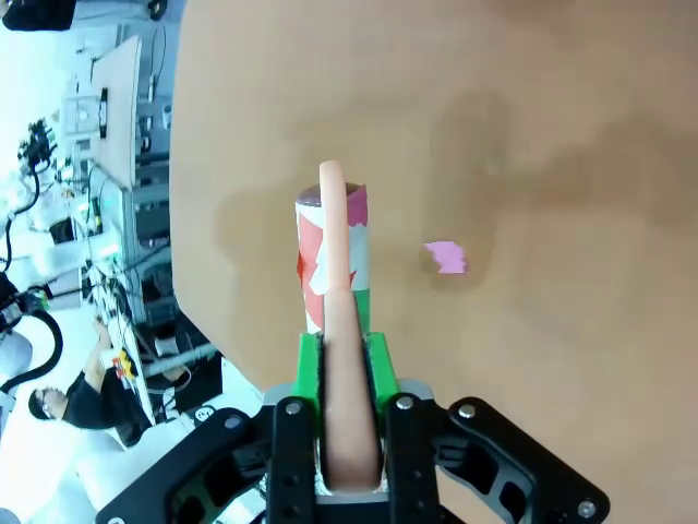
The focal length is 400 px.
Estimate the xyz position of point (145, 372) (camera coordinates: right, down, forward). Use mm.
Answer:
(-987, 489, 1695)

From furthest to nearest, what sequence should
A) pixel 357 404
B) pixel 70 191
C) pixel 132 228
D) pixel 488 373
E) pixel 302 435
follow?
pixel 70 191
pixel 132 228
pixel 488 373
pixel 357 404
pixel 302 435

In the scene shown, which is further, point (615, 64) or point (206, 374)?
point (206, 374)

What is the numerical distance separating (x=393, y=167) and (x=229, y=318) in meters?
0.380

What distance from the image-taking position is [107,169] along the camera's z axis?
1.626m

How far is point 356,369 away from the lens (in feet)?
0.505

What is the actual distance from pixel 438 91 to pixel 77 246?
1.625 m

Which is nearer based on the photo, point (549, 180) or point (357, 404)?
point (357, 404)

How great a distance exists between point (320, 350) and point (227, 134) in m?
0.422

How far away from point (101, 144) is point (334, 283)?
209.3cm

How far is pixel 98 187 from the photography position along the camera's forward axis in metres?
1.697

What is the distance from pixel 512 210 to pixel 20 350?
821 millimetres

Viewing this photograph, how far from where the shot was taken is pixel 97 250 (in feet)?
4.598

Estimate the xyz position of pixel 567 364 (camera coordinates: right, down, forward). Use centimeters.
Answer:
(15.1, 6.4, 24.1)

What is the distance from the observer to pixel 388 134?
1.028 feet

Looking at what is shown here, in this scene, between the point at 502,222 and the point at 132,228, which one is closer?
the point at 502,222

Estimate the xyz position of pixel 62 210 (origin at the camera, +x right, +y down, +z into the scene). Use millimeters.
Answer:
(-1697, -362, 1884)

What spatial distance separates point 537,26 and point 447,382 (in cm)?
28.3

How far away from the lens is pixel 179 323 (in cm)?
208.2

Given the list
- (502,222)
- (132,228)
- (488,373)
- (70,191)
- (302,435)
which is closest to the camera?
(302,435)

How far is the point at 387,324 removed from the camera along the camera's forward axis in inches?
14.05

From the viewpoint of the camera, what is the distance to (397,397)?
13.1cm

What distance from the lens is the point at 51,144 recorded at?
129.7 centimetres
